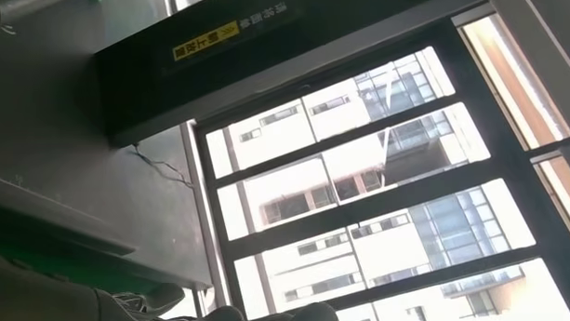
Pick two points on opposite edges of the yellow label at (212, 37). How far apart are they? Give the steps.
Physical size ≈ 9.2 cm
Edge pixels: (174, 55), (238, 26)
Apparent size = √((238 - 174)² + (55 - 26)²) = 70 px
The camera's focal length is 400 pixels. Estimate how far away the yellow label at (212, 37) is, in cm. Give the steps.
Distance from the camera = focal length · physical size / apparent size = 400 · 9.2 / 70 = 52.6 cm
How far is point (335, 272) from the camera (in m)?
3.037
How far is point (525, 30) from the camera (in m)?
2.896
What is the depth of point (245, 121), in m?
3.756
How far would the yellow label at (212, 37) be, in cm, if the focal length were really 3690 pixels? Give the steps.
Distance from the camera = focal length · physical size / apparent size = 3690 · 9.2 / 70 = 485.0 cm
